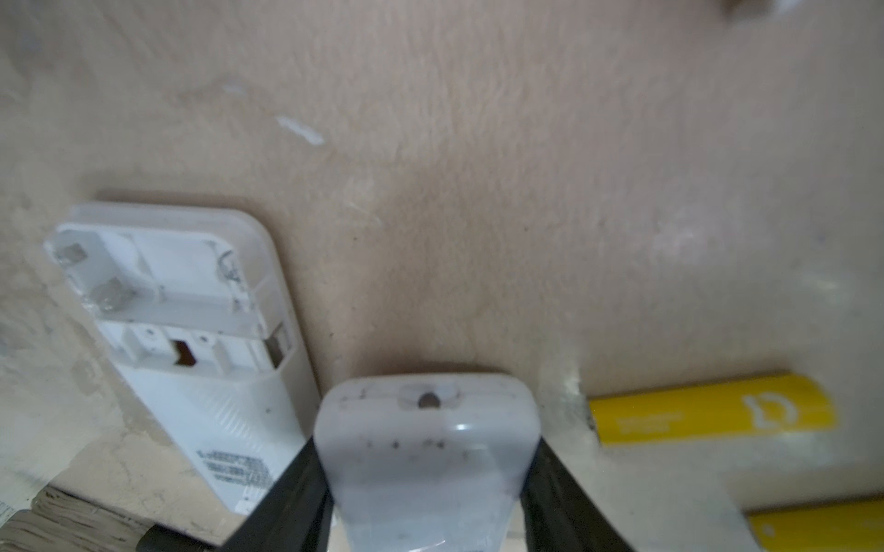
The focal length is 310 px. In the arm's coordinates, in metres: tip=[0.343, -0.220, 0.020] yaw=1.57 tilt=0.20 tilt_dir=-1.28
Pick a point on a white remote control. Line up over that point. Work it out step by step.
White remote control: pixel (426, 430)
Spot straight below the gripper: (421, 445)
Offset right in the picture ≈ 0.004 m
Offset up in the picture ≈ 0.028 m
Picture right, in the arm's axes = (cos(yaw), sin(yaw)) = (cos(1.57), sin(1.57)) = (0.001, 1.000)
Picture up, in the arm's axes = (-sin(yaw), cos(yaw)) = (-1.000, 0.001)
Move = offset right · picture right + offset up · picture up = 0.004 · (0.001, 1.000) + 0.028 · (-1.000, 0.001) = (-0.028, 0.004) m
Target = tip + move = (0.343, -0.220) + (-0.028, 0.004) = (0.315, -0.216) m
Length of the move = √((-0.028)² + 0.004²) = 0.028 m
Lined up to begin with (within 0.02 m)? 0.028 ≥ 0.02, so no
